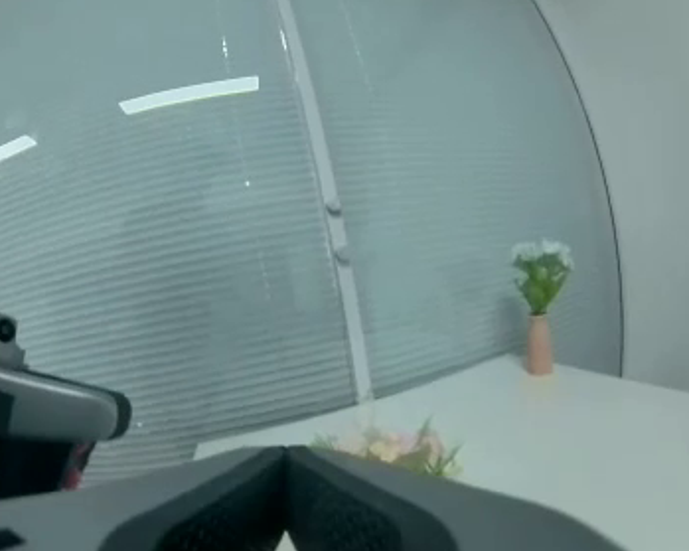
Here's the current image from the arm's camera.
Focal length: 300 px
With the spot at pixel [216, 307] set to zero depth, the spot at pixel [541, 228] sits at 30.4cm.
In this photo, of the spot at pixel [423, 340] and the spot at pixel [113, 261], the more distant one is the spot at pixel [423, 340].
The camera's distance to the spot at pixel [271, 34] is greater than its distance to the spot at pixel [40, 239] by 17.8cm.
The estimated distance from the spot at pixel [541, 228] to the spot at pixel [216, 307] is 95.2cm.
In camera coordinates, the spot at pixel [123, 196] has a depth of 52.4cm.
